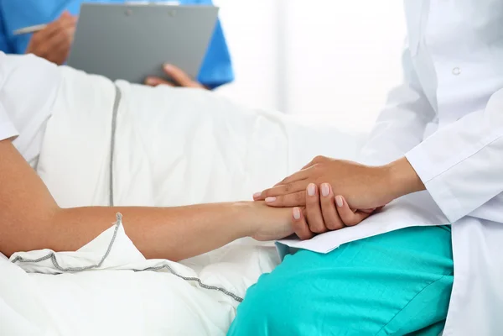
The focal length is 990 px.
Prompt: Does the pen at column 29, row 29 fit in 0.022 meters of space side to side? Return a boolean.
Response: true

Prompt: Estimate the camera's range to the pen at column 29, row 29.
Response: 1.67 meters

